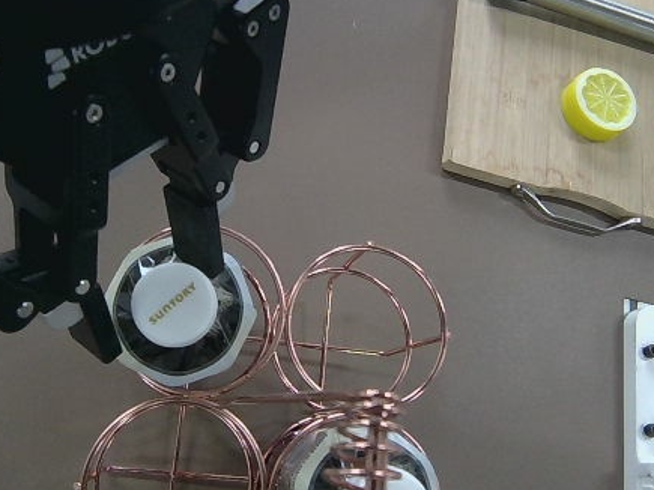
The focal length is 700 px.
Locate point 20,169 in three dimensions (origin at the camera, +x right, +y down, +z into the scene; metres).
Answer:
(-0.090, -0.022, 0.201)

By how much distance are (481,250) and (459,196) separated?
1.83 inches

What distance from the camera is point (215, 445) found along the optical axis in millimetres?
448

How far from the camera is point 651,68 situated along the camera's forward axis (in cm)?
64.6

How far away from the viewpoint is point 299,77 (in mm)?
551

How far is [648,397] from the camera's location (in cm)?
53.6

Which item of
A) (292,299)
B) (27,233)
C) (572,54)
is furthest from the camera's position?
(572,54)

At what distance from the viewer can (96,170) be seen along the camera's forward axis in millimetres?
210

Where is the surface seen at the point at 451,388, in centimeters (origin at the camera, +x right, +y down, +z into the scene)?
(8.9, 10.3, 50.8)

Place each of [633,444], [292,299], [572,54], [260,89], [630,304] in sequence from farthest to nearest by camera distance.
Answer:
[572,54] > [630,304] > [633,444] > [292,299] > [260,89]

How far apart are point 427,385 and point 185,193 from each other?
11.17 inches

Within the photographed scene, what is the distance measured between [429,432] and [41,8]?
400 mm

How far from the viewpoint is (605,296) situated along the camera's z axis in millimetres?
569

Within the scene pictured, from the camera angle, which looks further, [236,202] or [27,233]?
[236,202]

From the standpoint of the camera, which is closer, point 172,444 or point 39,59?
point 39,59

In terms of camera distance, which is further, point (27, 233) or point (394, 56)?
point (394, 56)

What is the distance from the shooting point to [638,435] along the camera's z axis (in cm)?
52.4

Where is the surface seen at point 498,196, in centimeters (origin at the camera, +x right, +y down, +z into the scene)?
(13.8, -3.9, 57.0)

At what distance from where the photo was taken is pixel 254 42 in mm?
243

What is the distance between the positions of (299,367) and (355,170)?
6.27 inches

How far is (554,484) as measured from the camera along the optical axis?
19.98 inches

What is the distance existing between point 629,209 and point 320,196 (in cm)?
26.0

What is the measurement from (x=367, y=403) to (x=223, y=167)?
143 mm
